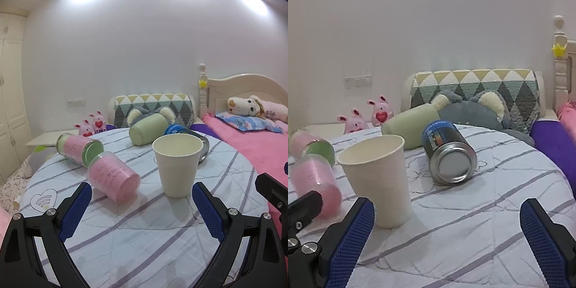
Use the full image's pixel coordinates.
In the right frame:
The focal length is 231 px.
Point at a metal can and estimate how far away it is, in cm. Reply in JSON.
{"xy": [448, 156], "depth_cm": 29.3}
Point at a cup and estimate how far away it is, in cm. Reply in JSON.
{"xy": [378, 181], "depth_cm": 20.8}
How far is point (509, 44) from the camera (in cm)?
114.3
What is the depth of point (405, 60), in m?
1.34
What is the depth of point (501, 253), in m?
0.19
